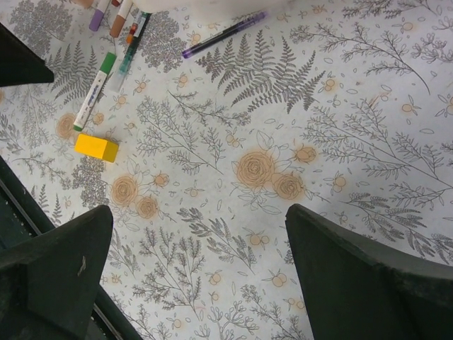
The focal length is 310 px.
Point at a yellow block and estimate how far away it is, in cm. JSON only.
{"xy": [94, 146], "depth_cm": 39.7}
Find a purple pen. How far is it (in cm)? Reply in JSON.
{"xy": [250, 21], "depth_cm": 37.5}
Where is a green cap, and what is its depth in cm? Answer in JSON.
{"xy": [110, 57], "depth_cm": 43.9}
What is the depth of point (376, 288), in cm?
7.3
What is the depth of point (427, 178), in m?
0.286
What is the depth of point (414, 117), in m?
0.299
